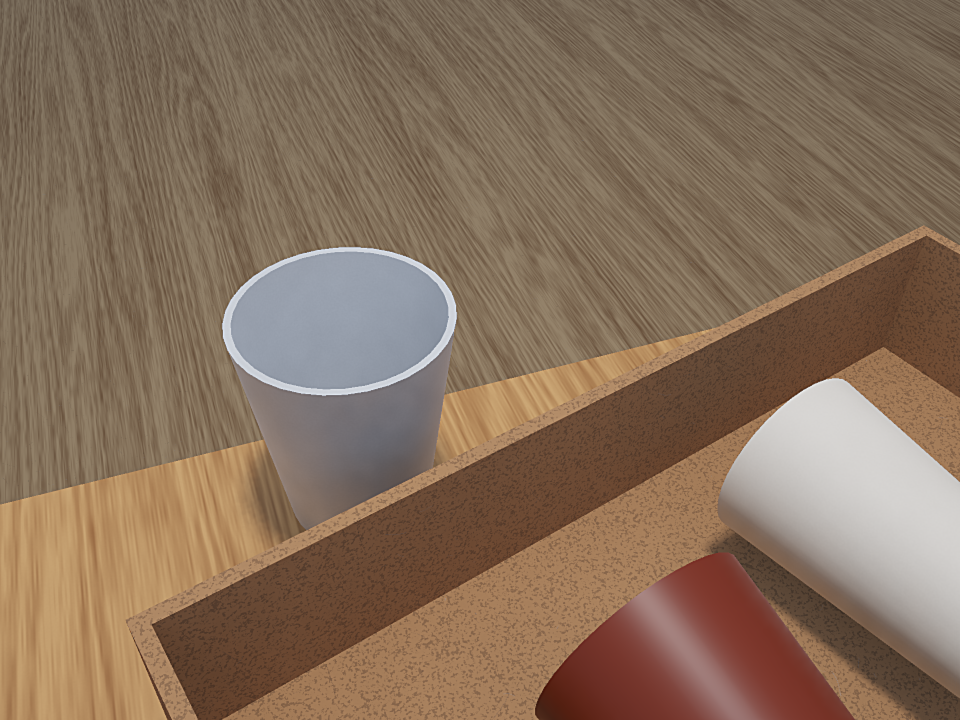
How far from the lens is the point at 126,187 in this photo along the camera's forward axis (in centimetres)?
206.4

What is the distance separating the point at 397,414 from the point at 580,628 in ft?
0.380

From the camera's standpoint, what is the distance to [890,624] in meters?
0.343

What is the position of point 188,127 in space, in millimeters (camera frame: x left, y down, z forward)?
(686, -547, 2262)

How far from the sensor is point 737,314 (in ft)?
5.785

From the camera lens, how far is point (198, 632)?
1.043 feet

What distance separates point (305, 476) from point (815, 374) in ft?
0.861

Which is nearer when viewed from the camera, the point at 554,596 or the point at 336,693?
the point at 336,693

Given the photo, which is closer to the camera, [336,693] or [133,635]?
[133,635]

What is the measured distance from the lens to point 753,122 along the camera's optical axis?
230.7 cm

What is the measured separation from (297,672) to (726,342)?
22.1 cm

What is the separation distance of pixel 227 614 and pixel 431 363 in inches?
4.39

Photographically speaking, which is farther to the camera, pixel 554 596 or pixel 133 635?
pixel 554 596

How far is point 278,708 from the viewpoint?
358mm

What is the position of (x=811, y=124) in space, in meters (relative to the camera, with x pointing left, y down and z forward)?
(-0.794, -0.564, 2.303)

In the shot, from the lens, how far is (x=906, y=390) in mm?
490

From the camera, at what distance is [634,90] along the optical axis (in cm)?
242.6

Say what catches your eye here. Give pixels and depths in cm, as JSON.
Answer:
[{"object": "cup", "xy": [343, 345], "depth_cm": 42.7}]
